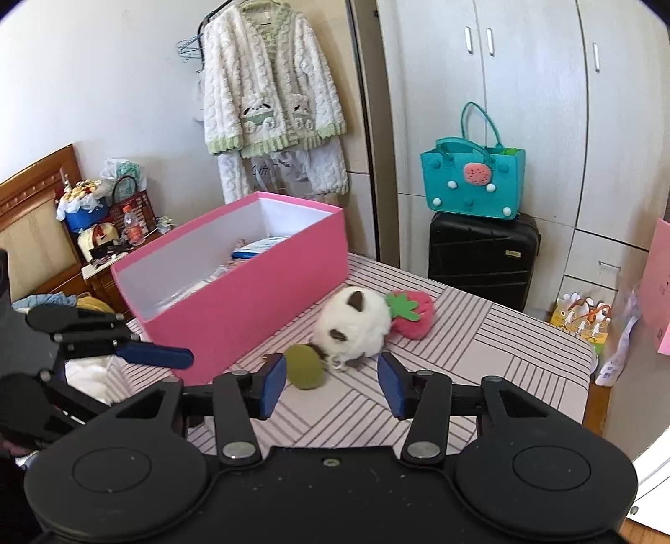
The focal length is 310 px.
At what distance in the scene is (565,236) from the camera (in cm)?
85.1

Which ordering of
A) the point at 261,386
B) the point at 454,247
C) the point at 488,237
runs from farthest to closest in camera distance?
the point at 454,247
the point at 488,237
the point at 261,386

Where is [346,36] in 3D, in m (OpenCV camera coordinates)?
(0.067, -1.068, 0.984)

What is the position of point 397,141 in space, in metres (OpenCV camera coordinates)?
(0.252, -0.563, 1.065)

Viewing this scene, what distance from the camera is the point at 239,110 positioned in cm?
95.3

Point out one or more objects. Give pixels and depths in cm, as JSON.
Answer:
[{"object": "pink box", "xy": [235, 301], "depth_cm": 33.0}, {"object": "green plush", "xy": [303, 368], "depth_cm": 29.7}, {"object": "pink strawberry plush", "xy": [413, 314], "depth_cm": 34.1}, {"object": "white fluffy plush", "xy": [356, 324], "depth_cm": 30.5}]

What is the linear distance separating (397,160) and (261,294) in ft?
3.19

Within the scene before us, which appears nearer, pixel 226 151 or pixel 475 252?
pixel 475 252

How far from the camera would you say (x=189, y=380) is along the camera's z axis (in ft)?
1.03

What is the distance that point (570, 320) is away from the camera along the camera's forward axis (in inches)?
34.13

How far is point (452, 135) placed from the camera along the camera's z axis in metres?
0.93

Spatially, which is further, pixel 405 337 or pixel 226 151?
pixel 226 151

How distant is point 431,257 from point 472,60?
0.70 meters

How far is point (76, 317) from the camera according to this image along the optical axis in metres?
0.18

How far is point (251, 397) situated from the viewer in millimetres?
98

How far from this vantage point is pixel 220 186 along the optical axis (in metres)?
1.66

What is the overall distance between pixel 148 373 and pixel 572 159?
46.77 inches

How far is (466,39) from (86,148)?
1.64m
